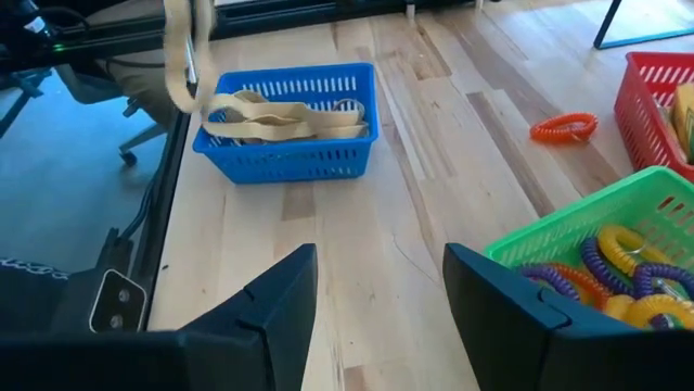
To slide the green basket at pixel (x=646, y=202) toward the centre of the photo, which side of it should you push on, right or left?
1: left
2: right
2
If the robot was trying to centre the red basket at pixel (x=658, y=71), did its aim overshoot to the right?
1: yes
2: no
2
